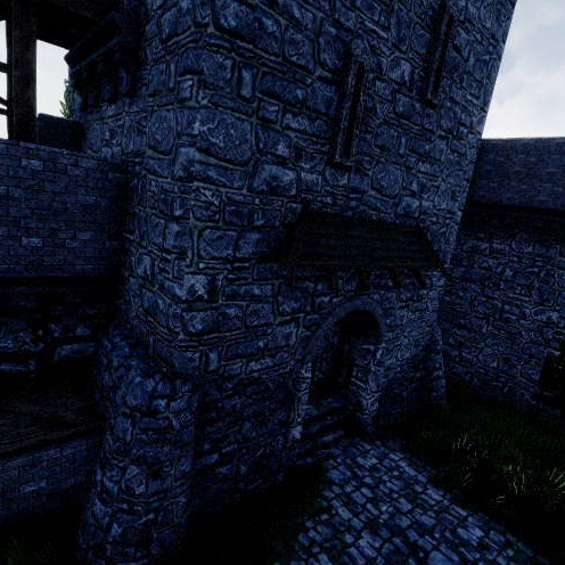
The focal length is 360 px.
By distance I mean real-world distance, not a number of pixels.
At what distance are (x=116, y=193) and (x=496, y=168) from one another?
14.3 metres

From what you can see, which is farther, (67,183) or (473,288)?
(473,288)

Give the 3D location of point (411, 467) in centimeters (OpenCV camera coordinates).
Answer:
(356, 510, 995)

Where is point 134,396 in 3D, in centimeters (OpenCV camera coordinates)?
(-256, 200, 636)

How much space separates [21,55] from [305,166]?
6006 millimetres

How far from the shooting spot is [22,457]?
21.3 feet

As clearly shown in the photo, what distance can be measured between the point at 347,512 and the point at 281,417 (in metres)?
2.46

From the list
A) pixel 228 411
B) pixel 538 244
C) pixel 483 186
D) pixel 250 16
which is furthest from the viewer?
pixel 483 186

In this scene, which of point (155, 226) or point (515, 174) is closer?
point (155, 226)

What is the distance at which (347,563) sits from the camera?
22.3 ft

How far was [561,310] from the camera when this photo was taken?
13.6 m

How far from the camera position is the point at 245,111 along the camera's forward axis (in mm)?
6135

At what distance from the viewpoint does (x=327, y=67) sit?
22.9 feet

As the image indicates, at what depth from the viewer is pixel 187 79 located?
5.82m

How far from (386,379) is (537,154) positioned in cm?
1035

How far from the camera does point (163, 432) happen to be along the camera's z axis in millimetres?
6340

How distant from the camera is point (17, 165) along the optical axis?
22.6 feet

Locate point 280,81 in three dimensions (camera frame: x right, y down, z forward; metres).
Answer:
(-0.03, -3.51, 6.41)

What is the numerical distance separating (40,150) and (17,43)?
219 cm

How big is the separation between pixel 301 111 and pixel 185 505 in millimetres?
7623

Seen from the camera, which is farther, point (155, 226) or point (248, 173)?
point (155, 226)

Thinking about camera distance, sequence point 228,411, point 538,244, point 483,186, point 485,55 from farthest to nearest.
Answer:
point 483,186 → point 538,244 → point 485,55 → point 228,411

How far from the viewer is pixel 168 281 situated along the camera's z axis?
6.59m
